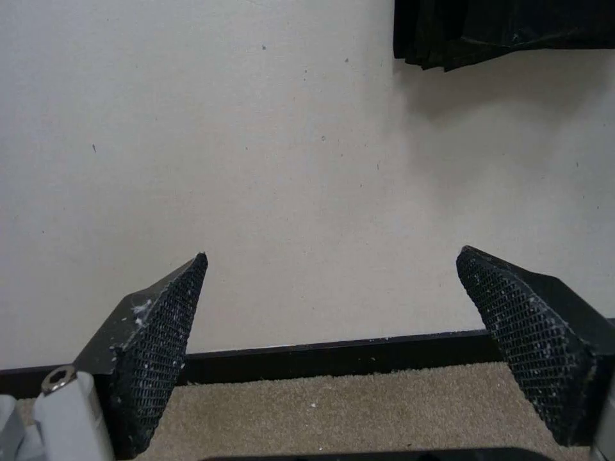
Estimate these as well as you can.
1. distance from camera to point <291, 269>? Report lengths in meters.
0.511 meters
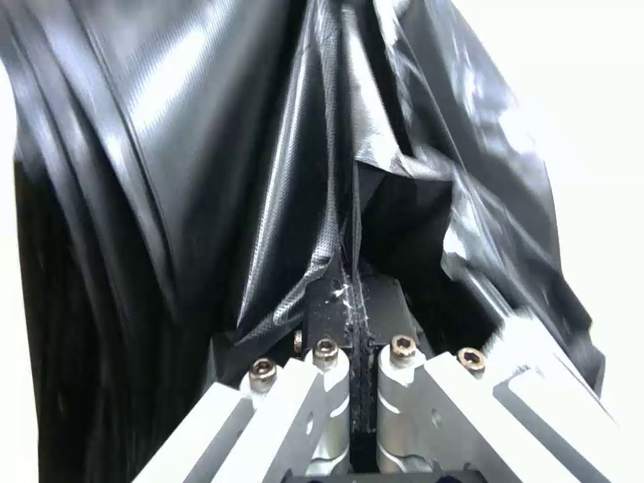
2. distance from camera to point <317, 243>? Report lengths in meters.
0.105 meters
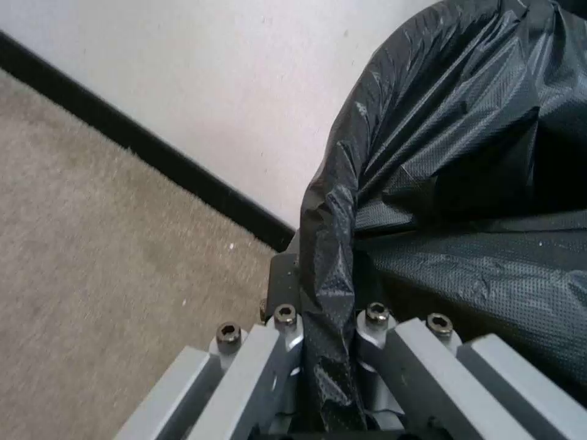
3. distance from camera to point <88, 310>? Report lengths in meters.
0.385 meters
